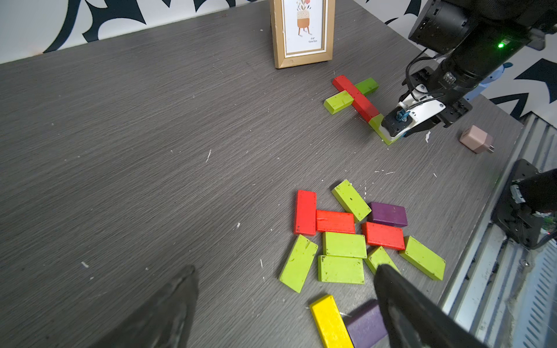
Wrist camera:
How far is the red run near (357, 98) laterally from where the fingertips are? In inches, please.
About 6.2 in to the right.
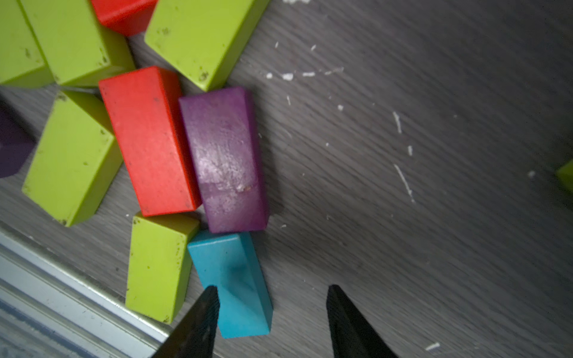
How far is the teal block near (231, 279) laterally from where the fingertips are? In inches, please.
About 0.9 in to the left.
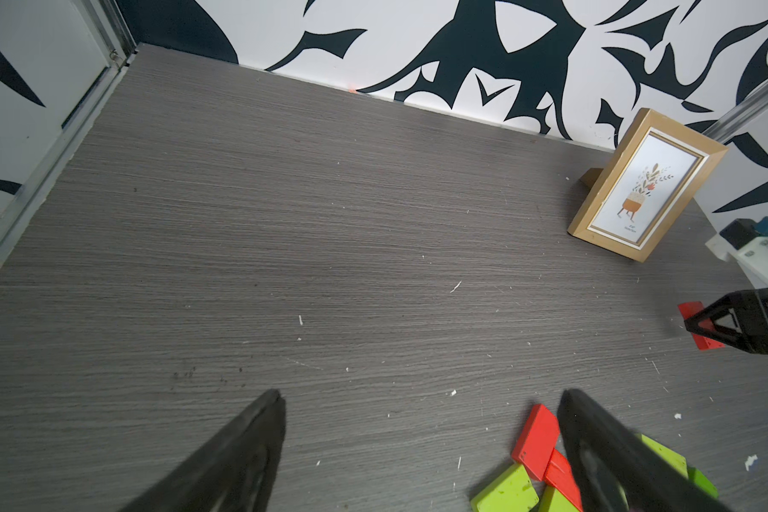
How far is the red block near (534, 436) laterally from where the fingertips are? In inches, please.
About 4.8 in to the right.
